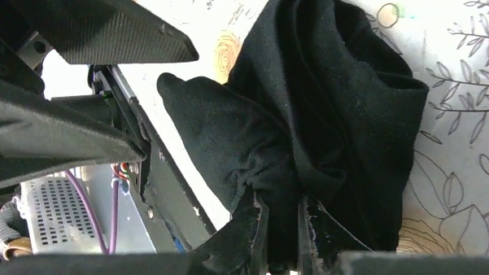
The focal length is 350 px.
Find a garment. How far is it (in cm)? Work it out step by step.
Position in the image: (304, 128)
Edge pixels: (242, 48), (397, 232)
Size in the image = √((397 - 242)² + (232 - 48)²) = 241 px
Actual size ≈ 9.3 cm
Depth = focal length · actual size / size in the image = 350 · 9.3 / 241 = 13.5 cm
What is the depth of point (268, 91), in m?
0.14
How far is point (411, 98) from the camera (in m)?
0.10
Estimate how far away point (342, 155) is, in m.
0.12
